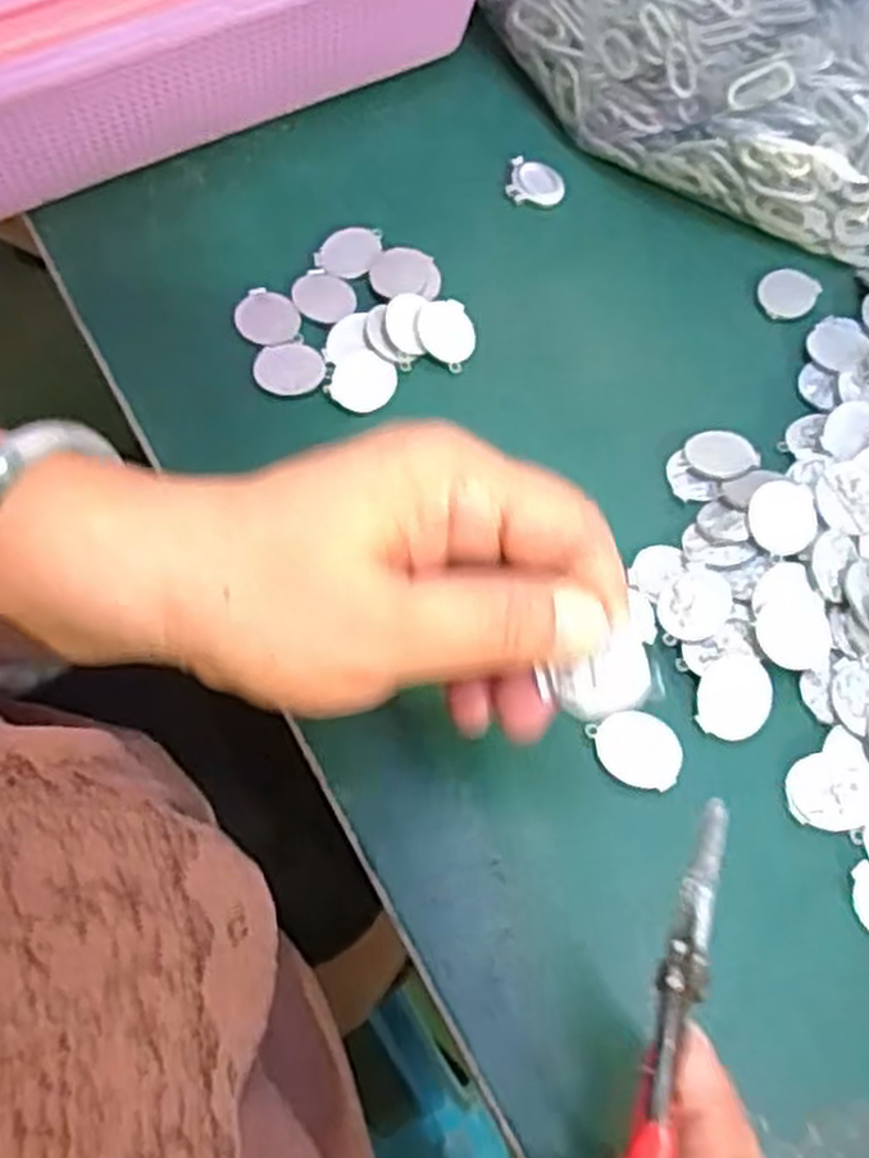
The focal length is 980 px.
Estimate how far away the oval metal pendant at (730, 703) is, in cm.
29.8
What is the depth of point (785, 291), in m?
0.379
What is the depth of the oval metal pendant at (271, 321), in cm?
36.0
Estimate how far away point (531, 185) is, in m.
0.402
